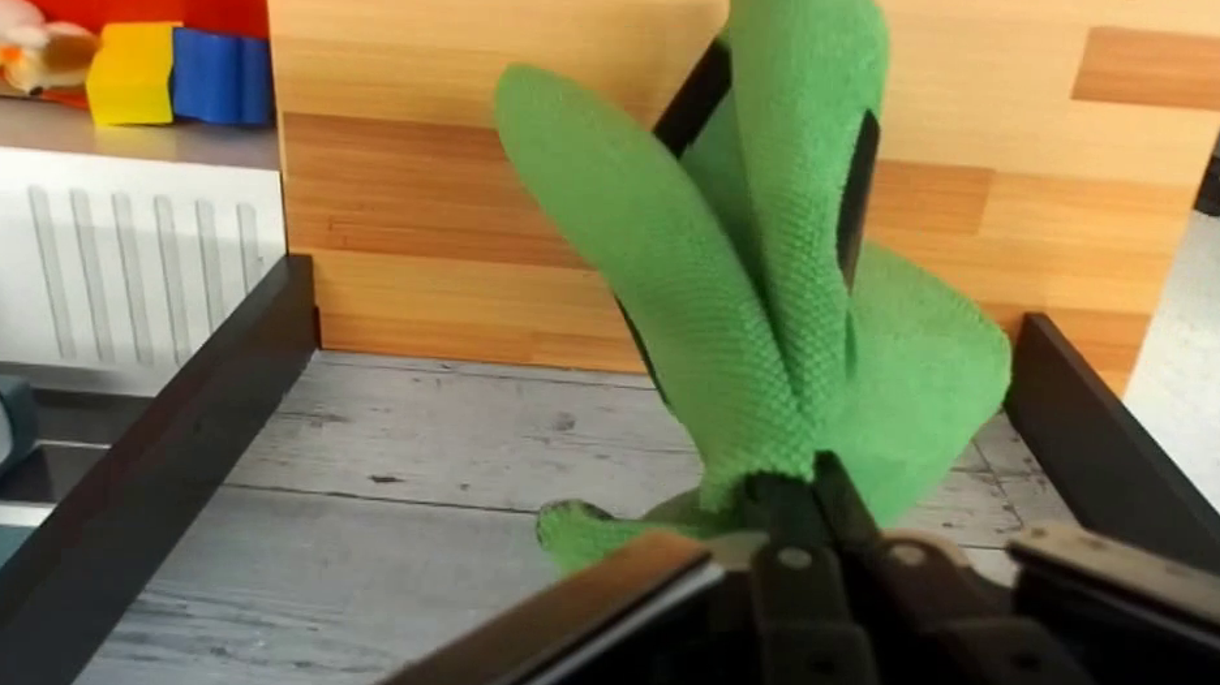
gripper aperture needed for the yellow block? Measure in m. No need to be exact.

0.04

